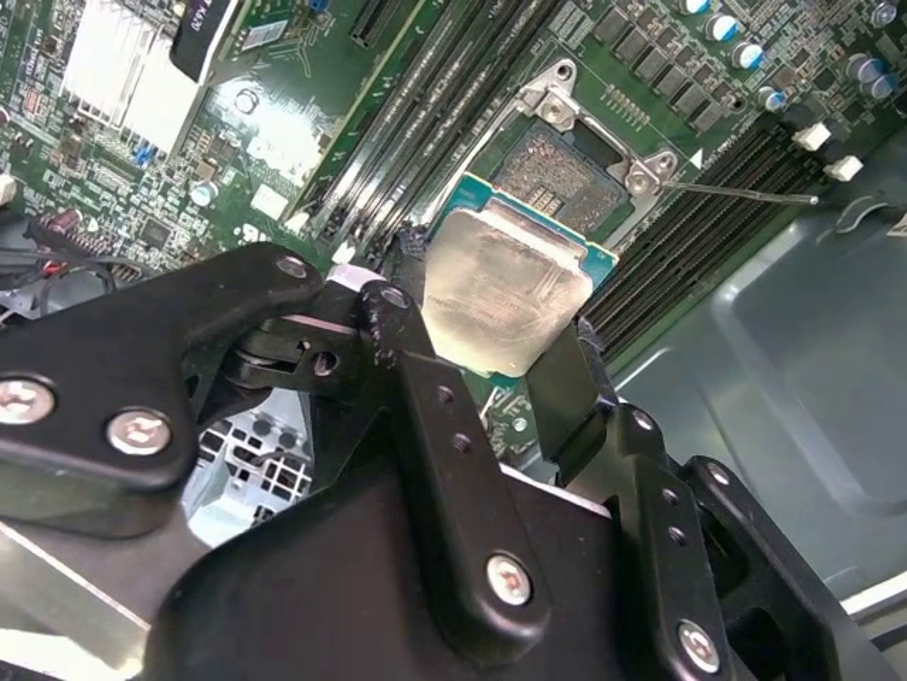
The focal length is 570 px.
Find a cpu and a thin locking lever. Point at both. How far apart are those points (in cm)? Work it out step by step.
Cpu: pixel (502, 284), depth ~ 14.2 cm
Thin locking lever: pixel (739, 192), depth ~ 19.8 cm
Gap across the image ~ 9.7 cm
Depth gap = 19.8 - 14.2 = 5.6 cm
Total distance = sqrt(gap across the image**2 + depth gap**2) = sqrt(9.7**2 + 5.6**2) = 11.2 cm
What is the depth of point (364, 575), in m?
0.062
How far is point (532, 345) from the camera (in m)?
0.154
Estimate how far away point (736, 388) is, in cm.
22.3
